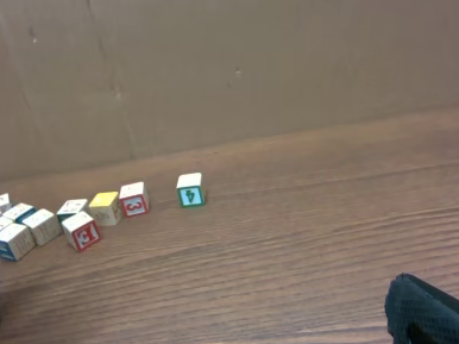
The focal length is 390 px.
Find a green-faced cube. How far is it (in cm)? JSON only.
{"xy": [190, 194], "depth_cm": 47.8}
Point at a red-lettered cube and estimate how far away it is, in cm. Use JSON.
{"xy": [132, 194], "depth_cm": 48.0}
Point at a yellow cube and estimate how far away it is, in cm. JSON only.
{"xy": [104, 206], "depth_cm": 47.0}
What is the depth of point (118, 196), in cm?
48.9
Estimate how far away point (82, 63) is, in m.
0.59
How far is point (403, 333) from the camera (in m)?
0.09
